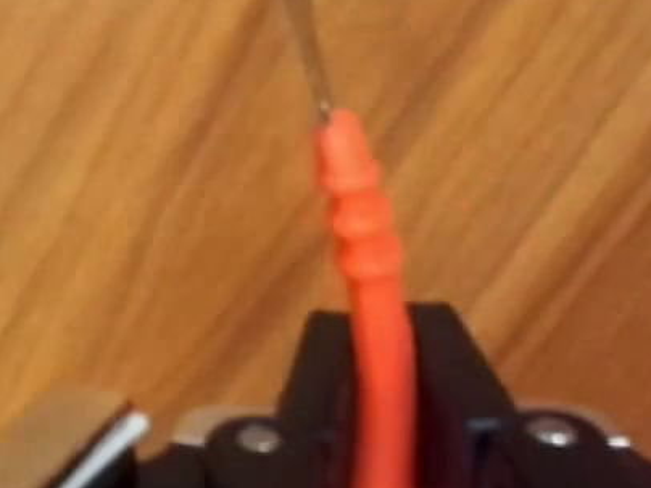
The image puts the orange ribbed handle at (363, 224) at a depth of 16.2 cm.
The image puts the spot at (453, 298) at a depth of 22.7 cm.
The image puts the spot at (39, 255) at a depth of 21.1 cm.
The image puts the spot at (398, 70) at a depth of 21.4 cm.
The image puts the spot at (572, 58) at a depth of 21.9 cm.
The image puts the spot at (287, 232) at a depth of 21.8 cm.
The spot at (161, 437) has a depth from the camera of 22.3 cm.
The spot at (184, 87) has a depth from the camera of 20.8 cm.
